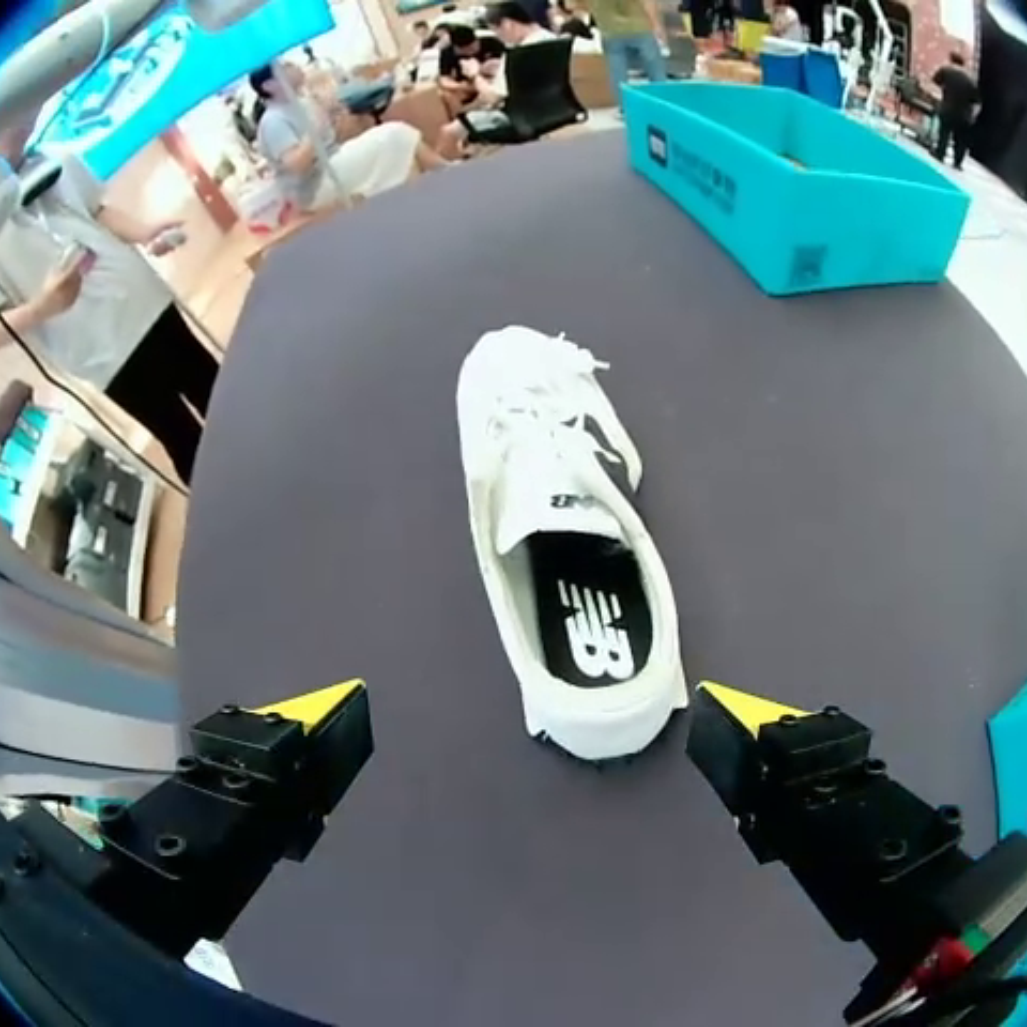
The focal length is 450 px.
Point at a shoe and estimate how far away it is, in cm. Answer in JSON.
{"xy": [542, 518], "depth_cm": 18.7}
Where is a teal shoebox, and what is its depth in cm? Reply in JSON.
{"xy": [818, 204], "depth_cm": 24.7}
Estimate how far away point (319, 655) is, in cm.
29.4
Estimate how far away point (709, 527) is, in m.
0.276
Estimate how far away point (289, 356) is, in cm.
45.0
